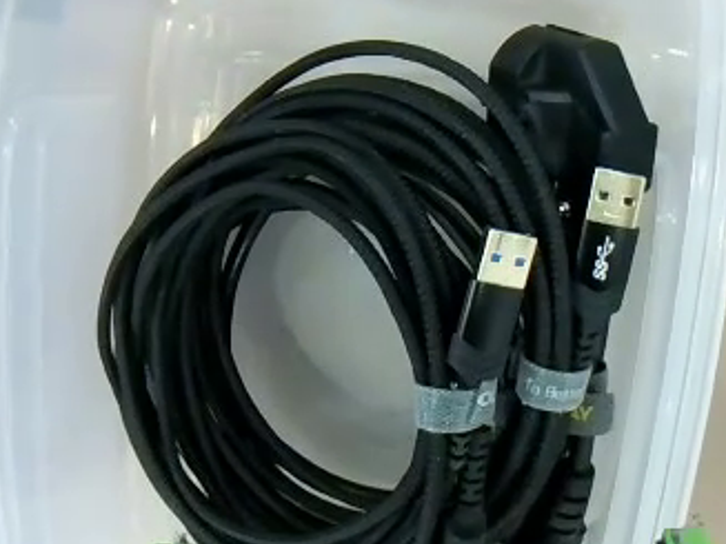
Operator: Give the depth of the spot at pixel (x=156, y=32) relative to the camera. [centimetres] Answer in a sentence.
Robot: In this image, the depth of the spot at pixel (x=156, y=32) is roughly 28 centimetres.
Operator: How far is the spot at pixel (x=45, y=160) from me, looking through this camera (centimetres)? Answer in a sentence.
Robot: The spot at pixel (x=45, y=160) is at a depth of 25 centimetres.
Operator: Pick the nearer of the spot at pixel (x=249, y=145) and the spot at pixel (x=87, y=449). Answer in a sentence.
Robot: Of the spot at pixel (x=249, y=145) and the spot at pixel (x=87, y=449), the one in front from the camera's view is the spot at pixel (x=249, y=145).
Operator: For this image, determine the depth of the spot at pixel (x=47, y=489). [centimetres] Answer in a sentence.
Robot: The distance from the camera to the spot at pixel (x=47, y=489) comes out to 27 centimetres.
